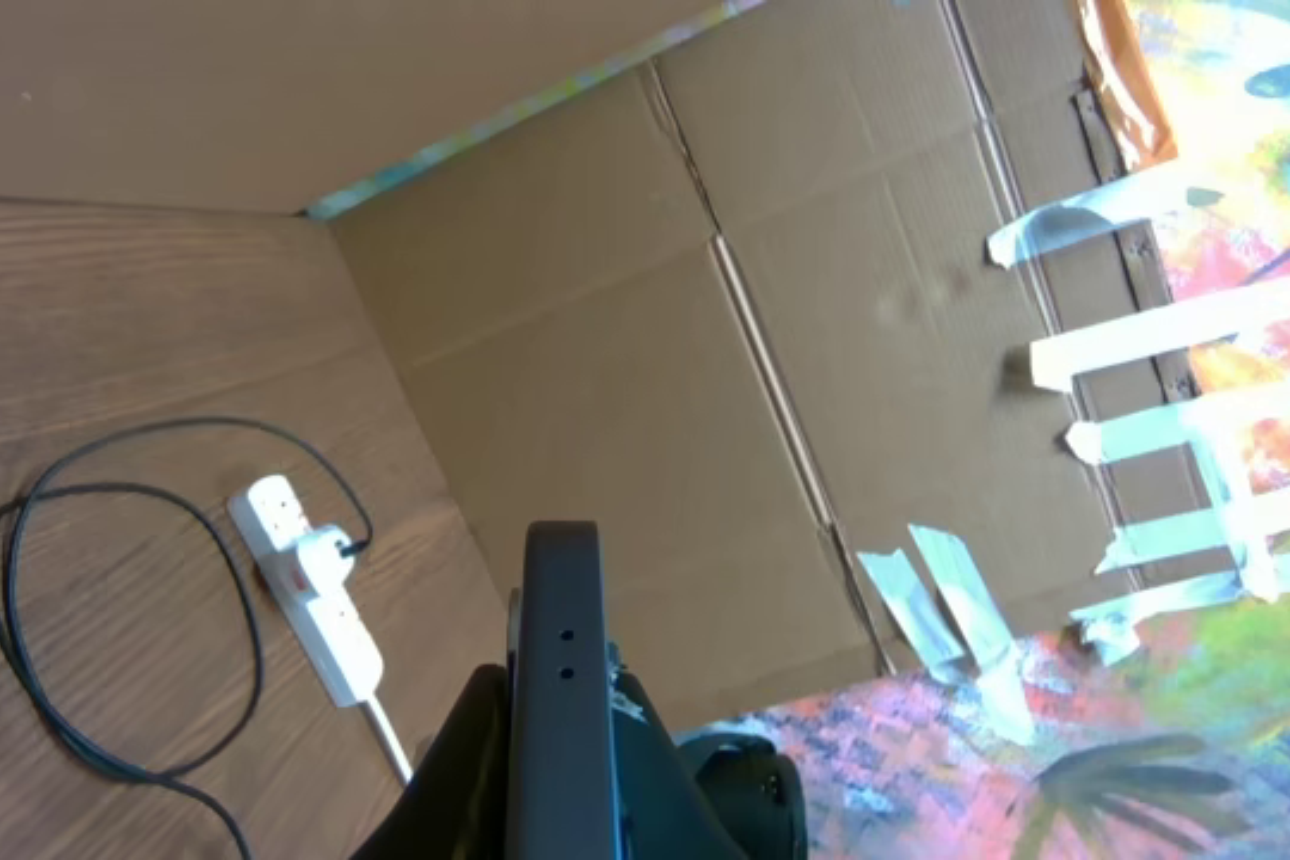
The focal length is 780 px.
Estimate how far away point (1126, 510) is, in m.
0.904
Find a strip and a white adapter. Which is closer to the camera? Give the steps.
Strip: at (1164, 189), depth ≈ 82.1 cm
White adapter: at (297, 550), depth ≈ 62.6 cm
Compare the depths: 62.6 < 82.1
Closer to the camera: white adapter
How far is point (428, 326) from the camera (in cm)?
98.5
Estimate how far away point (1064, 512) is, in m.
0.913
